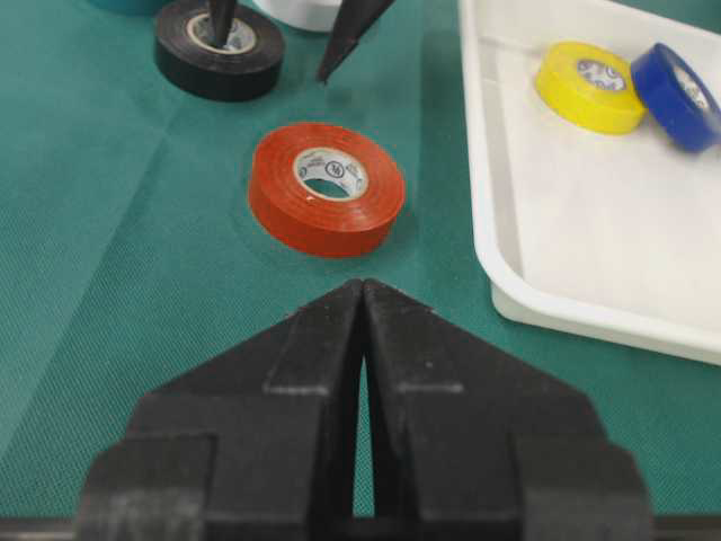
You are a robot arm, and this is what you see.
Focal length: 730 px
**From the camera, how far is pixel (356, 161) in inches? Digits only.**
14

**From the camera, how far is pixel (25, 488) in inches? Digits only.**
9

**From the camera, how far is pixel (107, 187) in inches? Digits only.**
13

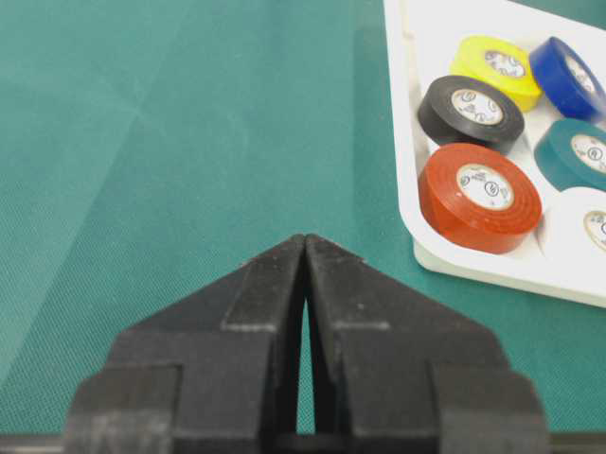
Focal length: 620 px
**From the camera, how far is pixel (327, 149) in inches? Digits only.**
15

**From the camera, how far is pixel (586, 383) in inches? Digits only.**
12

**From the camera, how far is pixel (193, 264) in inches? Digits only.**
12

